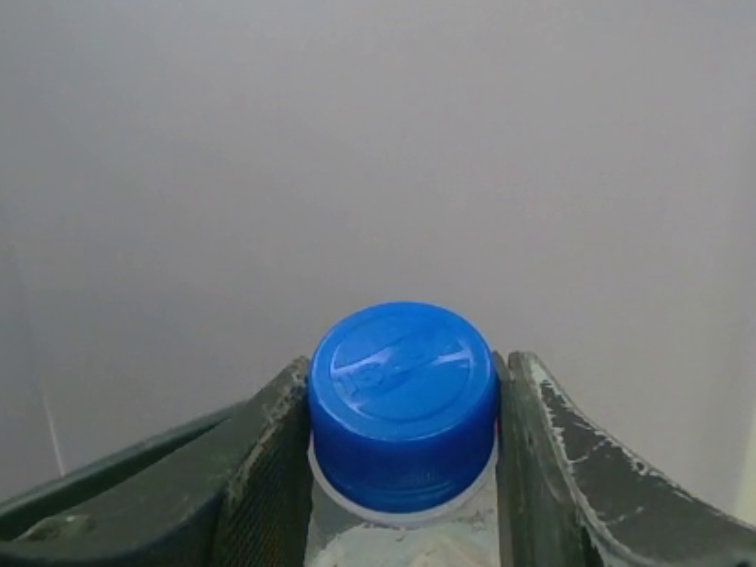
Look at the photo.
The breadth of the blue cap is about 0.028 meters.
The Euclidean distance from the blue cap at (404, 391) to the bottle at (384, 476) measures 0.013 meters.
